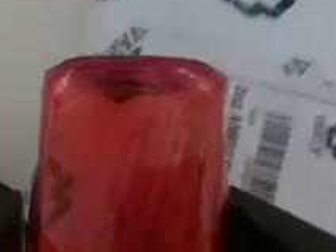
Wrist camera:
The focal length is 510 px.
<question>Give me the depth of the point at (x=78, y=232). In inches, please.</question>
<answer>3 inches</answer>
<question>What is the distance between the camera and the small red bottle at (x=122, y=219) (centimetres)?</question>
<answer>9 centimetres</answer>
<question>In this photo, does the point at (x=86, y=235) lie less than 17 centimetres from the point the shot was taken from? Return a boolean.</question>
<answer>true</answer>
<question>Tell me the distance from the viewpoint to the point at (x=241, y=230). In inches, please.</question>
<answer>4 inches</answer>
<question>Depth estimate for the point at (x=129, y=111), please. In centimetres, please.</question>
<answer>9 centimetres</answer>
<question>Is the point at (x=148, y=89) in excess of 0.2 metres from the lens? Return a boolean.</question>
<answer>false</answer>
